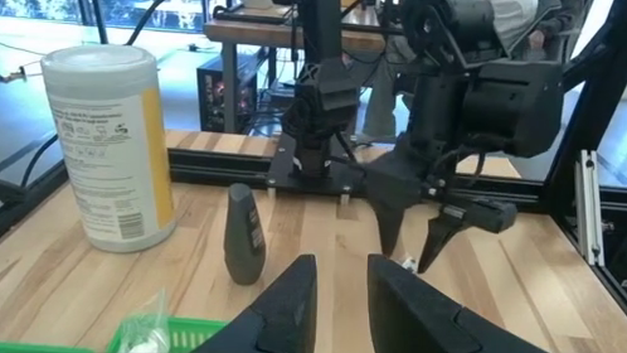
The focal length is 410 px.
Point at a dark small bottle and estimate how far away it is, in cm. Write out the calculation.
Pixel: (244, 238)
Endpoints: (224, 234), (262, 234)
Span in the image = 262 − 224 = 38 px
Physical span ≈ 3.8 cm
Distance from the camera = focal length × physical span ÷ span in the image = 410 × 3.8 ÷ 38 = 41.0 cm
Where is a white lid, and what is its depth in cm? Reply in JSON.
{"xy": [82, 63], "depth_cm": 38.5}
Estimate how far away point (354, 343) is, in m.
0.39
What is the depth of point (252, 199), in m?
0.40
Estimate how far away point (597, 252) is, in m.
0.51
